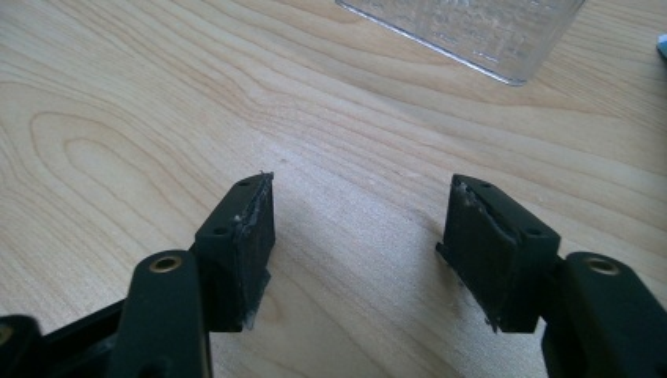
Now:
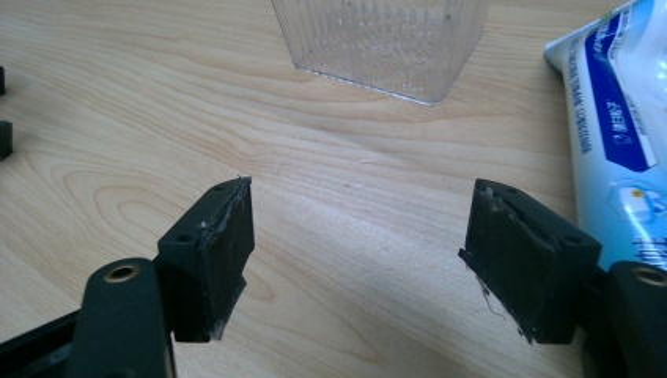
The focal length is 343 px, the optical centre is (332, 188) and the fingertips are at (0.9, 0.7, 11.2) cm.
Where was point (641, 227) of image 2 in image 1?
out of view
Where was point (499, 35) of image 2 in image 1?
[600, 14]
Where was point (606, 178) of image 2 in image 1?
out of view
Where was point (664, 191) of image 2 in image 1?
out of view
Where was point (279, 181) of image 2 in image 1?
[302, 149]
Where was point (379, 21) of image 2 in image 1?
out of view
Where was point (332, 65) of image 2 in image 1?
[388, 9]
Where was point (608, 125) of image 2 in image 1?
out of view
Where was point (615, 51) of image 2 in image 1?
out of view
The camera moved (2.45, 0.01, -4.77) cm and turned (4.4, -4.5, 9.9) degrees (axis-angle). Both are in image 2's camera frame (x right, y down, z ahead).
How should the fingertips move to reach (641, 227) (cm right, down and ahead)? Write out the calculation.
Same point in image 1: out of view, so can't triangulate
Estimated depth ~ 10.0 cm
Right of the camera = (x - centre x) * depth / focal length = (641 - 332) * 10.0 / 343 = 9.0 cm
Down from the camera = (y - centre y) * depth / focal length = (227 - 188) * 10.0 / 343 = 1.1 cm
From the fingertips = (right, down, depth) - fingertips = (9.0, 1.1, 10.0) - (0.9, 0.7, 11.2) = (8.1, 0.4, -1.2) cm
Is that point where the fingertips would close? no
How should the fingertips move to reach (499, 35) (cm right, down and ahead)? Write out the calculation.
Same point in image 1: (600, 14)
Lens distortion: small
Without the rotation = (600, 14) rotated by (-4.4, 4.5, -9.9) degrees = (600, -10)
Parallax in x = 600 - 499 = 101 px
Pixels from centre = 600 - 332 = 268 px
Depth = (focal length * move right - pixels from centre * move ahead) / parallax = (343 * 2.45 - 268 * (-4.77)) / 101 = (840.35 - (-1278.36)) / 101 = 2118.71 / 101 = 21.0 cm
Right of the camera ~ 10.3 cm
Down from the camera ~ -9.5 cm
From the fingertips = (right, down, depth) - fingertips = (10.3, -9.5, 21.0) - (0.9, 0.7, 11.2) = (9.4, -10.2, 9.8) cm
Is that point where the fingertips would close? no
